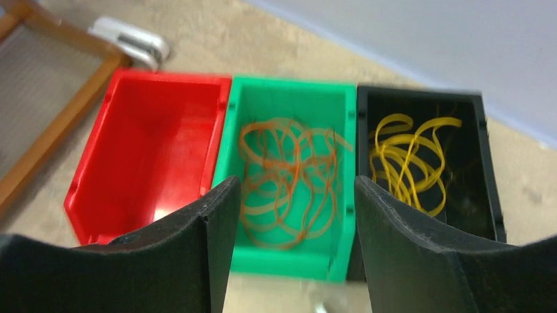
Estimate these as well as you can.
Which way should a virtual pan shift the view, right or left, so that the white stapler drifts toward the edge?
Right.

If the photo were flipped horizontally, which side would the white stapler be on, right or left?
Right.

